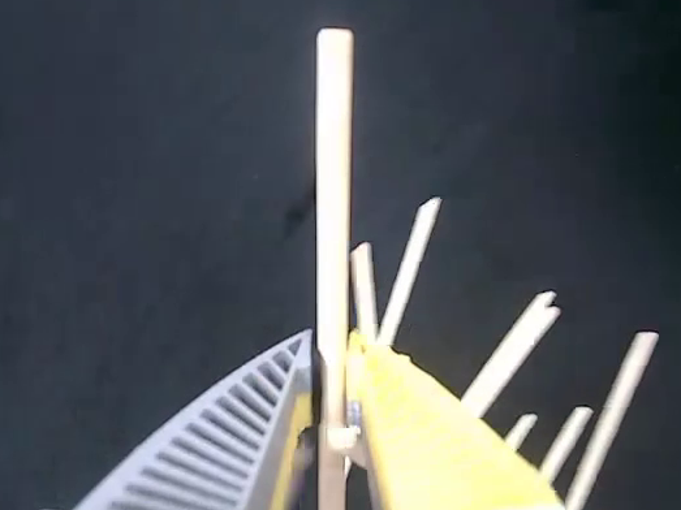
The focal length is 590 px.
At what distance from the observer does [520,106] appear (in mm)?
324

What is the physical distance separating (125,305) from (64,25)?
14.2 centimetres

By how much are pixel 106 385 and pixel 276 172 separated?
0.414 feet

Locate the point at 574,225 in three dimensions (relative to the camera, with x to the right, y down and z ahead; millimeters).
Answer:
(125, -16, 315)

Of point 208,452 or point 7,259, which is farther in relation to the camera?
point 7,259

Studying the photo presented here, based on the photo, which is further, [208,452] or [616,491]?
[616,491]

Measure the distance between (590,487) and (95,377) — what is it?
238 mm

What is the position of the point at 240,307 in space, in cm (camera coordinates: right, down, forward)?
(-4.7, 2.5, 28.1)

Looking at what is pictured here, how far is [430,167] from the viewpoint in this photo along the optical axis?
1.015 ft

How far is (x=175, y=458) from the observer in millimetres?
92

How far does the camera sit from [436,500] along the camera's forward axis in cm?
8.4

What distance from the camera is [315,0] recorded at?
1.038 ft

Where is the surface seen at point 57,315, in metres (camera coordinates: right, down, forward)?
(-0.126, 0.027, 0.268)

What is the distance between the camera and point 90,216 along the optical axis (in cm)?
27.8

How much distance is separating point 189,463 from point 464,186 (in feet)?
0.807

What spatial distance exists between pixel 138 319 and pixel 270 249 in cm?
6.8

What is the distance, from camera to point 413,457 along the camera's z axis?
0.094 metres

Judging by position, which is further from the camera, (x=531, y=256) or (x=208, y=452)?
(x=531, y=256)

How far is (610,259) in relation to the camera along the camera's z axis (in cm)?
31.4

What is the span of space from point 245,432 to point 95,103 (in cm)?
23.9

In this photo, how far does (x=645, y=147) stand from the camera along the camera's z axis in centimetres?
33.0
